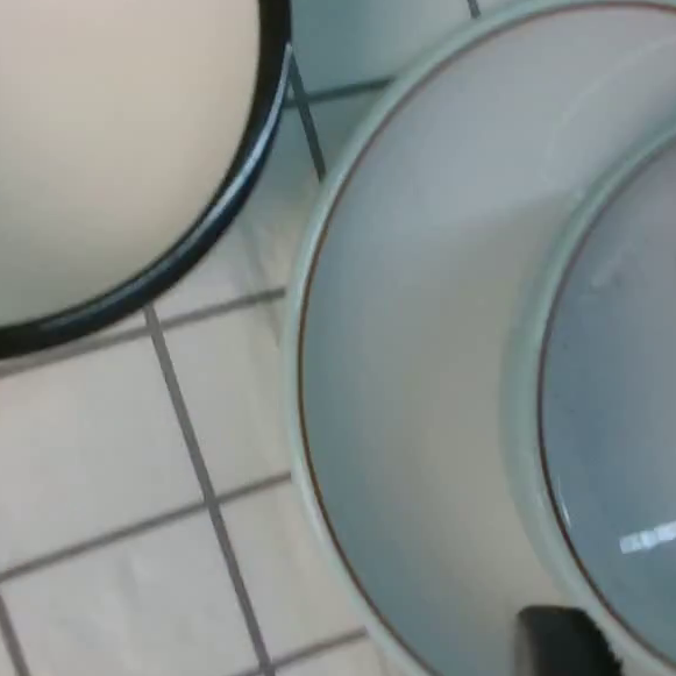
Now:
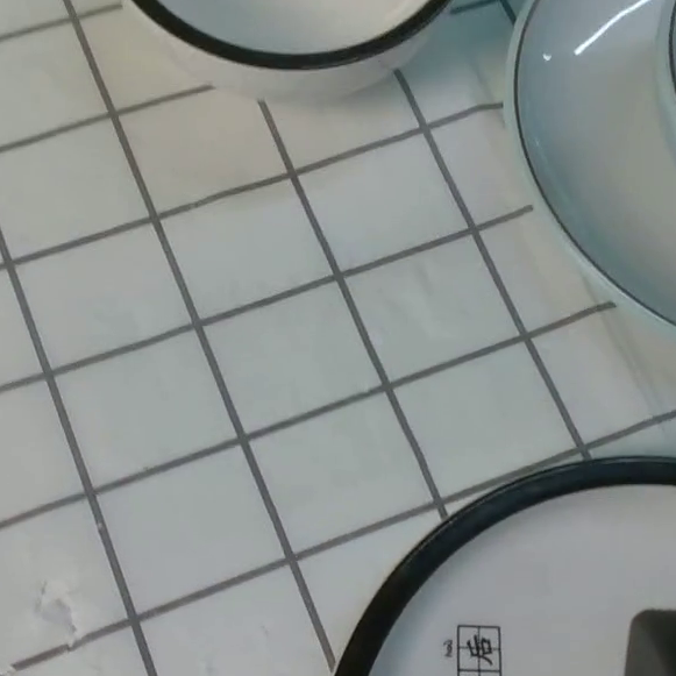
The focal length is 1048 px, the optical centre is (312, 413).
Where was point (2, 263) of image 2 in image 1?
out of view
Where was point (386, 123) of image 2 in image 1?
hidden
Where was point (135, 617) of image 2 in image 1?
out of view
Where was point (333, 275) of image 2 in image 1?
out of view
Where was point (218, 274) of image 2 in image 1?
out of view
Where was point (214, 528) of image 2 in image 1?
out of view
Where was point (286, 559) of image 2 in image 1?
out of view
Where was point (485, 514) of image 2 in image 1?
out of view
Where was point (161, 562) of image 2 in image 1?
out of view
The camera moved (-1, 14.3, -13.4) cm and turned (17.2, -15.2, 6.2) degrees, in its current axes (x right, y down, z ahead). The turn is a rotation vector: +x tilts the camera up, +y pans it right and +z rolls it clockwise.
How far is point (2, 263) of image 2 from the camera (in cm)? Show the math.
Same point in image 1: out of view, so can't triangulate
Depth ≈ 32.8 cm
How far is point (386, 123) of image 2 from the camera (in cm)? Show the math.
Same point in image 1: hidden, so can't triangulate
Depth ≈ 35.2 cm
